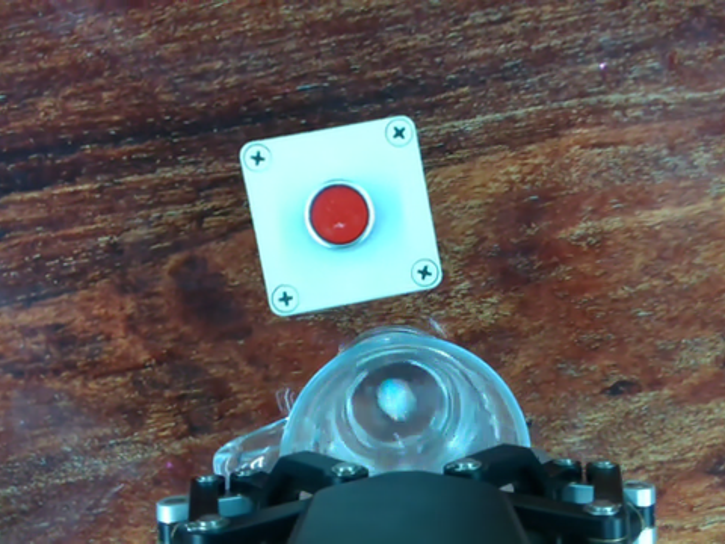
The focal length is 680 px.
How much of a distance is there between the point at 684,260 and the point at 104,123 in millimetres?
322

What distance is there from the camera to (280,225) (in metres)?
0.288

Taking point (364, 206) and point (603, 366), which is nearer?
point (364, 206)

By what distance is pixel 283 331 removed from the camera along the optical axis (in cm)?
37.5

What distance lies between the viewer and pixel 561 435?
14.65 inches

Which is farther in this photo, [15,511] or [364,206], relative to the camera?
[15,511]

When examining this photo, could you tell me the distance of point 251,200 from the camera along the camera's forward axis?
0.289m

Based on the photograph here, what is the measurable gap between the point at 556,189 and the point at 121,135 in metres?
0.235

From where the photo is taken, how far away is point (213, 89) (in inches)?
14.66

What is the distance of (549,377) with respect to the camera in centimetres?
37.2

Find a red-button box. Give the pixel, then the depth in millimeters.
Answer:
[343, 216], 275 millimeters

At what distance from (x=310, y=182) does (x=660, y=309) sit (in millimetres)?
212

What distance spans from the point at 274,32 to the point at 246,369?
0.594 feet

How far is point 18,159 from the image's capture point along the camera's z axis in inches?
14.84

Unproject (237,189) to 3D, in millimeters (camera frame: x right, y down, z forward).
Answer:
(-67, -44, 374)

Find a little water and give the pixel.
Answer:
[399,398]

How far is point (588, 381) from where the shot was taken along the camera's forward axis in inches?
14.60

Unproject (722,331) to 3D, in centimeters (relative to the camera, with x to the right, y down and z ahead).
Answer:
(20.0, 3.3, 36.7)
